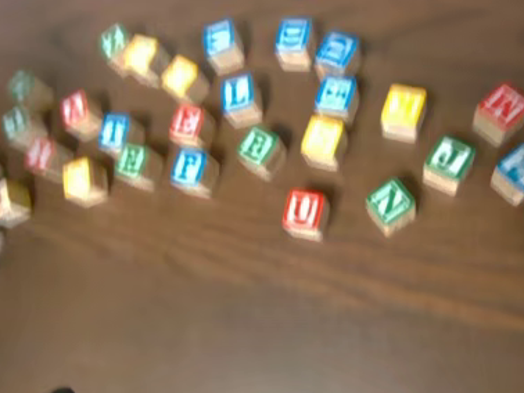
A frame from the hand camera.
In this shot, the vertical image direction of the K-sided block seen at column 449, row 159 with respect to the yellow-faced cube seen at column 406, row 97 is down.
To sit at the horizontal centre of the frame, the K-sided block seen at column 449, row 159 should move left.
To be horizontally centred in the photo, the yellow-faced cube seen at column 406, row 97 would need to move left.
